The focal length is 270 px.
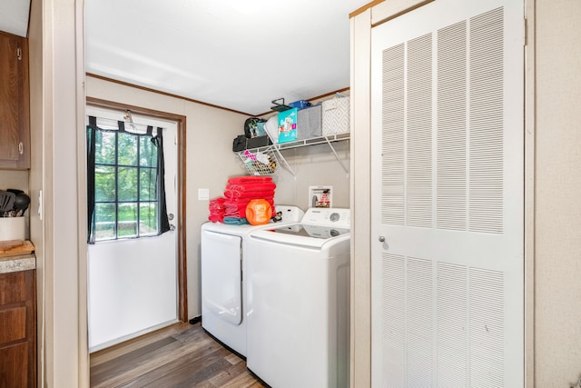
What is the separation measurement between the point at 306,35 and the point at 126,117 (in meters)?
1.73

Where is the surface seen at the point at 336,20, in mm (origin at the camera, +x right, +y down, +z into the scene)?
(243, -918, 1427)

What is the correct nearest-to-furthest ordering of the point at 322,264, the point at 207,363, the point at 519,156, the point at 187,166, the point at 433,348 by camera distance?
the point at 519,156 < the point at 433,348 < the point at 322,264 < the point at 207,363 < the point at 187,166

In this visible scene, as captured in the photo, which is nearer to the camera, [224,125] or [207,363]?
[207,363]

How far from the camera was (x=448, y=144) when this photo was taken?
3.54 feet

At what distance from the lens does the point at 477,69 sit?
101 centimetres

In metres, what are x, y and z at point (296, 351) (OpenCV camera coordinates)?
(0.04, 0.94, 1.61)

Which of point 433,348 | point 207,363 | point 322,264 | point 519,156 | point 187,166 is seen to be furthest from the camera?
point 187,166

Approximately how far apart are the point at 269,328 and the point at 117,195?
1702 mm

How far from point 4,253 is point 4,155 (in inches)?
24.0

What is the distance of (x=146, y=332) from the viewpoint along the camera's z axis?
2.47 m

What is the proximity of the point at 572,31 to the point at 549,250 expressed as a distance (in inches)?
27.1

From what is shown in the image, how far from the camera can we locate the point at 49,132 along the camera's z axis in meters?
0.78

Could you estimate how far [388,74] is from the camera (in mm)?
1243

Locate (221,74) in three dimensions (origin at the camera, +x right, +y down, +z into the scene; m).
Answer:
(-0.52, -0.91, 2.06)

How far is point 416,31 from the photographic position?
3.78 ft

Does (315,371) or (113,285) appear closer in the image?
(315,371)

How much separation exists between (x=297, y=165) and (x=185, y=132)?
44.8 inches

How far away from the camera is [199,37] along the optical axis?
1573mm

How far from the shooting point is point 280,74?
81.4 inches

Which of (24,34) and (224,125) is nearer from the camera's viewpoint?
(24,34)

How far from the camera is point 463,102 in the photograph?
3.42 ft

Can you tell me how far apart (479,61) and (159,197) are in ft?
8.31
